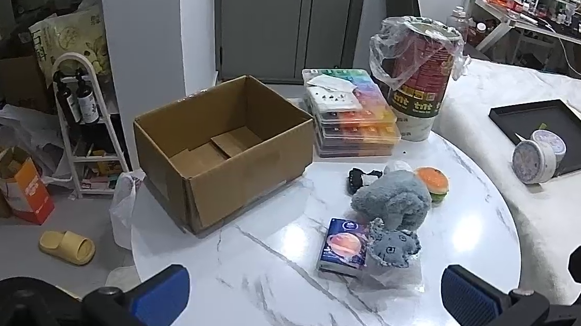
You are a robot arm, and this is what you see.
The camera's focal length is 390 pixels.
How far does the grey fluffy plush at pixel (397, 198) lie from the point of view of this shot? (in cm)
46 centimetres
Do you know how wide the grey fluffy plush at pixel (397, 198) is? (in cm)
8 centimetres
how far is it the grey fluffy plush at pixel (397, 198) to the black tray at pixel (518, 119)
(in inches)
43 inches
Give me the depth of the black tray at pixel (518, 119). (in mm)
1288 millimetres
